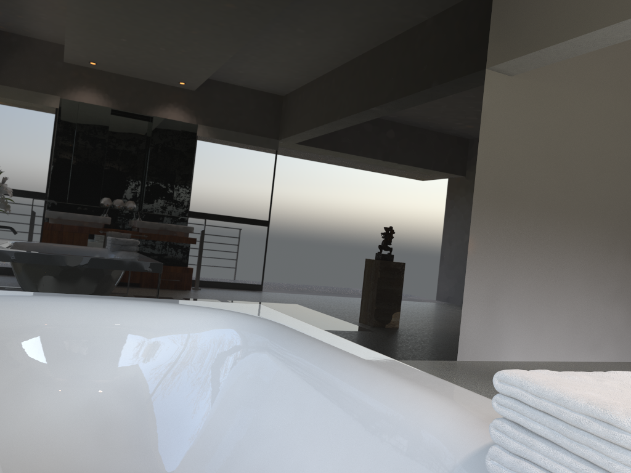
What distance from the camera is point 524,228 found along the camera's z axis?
4541 mm

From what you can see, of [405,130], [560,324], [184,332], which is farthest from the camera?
[560,324]

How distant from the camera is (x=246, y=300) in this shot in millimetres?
3508

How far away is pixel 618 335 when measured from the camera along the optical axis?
508 centimetres

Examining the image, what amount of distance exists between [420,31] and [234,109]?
159 cm

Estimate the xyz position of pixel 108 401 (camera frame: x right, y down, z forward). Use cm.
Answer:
(-68, 56, 180)

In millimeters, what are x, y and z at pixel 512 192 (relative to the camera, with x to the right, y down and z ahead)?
(1612, -316, 4474)

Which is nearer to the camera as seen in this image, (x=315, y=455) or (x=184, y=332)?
(x=315, y=455)

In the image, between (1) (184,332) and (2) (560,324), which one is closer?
(1) (184,332)

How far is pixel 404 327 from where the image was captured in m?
4.04

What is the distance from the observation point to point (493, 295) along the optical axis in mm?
4410

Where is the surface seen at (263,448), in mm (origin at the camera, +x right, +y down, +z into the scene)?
(-135, 565, 1421)

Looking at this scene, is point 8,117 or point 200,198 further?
point 200,198

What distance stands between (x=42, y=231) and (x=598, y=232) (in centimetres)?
449

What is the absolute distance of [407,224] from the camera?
403 cm

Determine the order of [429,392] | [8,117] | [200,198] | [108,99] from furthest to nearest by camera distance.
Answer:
[200,198], [108,99], [8,117], [429,392]

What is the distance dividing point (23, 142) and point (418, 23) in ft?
9.16

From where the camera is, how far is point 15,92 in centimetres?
293

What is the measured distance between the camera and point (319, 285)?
3733mm

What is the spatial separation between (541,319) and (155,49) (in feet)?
12.1

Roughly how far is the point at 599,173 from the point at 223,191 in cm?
347

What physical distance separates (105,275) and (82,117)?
0.90 meters

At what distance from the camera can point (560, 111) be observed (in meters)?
4.69
